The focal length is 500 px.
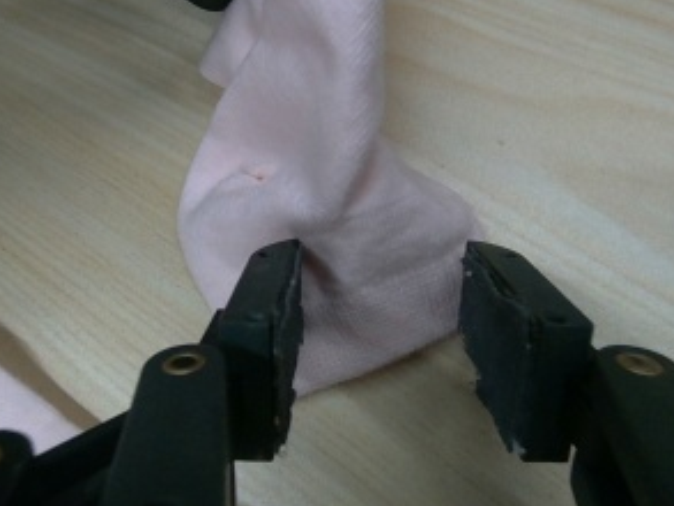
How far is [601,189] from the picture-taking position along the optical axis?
12.2 centimetres

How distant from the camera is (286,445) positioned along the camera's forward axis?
0.113 meters

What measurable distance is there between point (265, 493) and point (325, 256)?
0.056m

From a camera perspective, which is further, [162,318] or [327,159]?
[162,318]

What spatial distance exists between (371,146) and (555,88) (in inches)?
2.61

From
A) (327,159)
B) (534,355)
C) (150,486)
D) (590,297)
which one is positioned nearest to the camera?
(150,486)

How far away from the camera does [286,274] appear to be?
85 mm

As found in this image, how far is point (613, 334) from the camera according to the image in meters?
0.112

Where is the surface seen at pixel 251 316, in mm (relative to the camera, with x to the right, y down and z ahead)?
(-12, 9, 72)

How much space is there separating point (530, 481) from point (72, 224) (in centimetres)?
13.0

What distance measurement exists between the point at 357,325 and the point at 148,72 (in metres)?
0.104

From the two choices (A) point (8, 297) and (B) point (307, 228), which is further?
(A) point (8, 297)

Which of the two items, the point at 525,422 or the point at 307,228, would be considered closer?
the point at 525,422

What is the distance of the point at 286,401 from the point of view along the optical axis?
79 mm

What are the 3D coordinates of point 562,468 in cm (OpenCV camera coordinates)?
(4.8, 4.6, 10.5)

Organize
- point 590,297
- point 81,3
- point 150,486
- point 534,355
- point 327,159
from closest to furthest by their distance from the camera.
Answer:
1. point 150,486
2. point 534,355
3. point 327,159
4. point 590,297
5. point 81,3

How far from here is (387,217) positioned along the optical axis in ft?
0.317

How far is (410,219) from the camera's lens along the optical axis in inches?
3.84

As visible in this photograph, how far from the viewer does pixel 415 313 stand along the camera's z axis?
0.099 meters

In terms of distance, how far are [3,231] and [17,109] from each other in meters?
0.039

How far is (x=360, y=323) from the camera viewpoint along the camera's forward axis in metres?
0.098

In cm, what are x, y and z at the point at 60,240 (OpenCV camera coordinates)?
(-7.5, -0.3, 13.5)
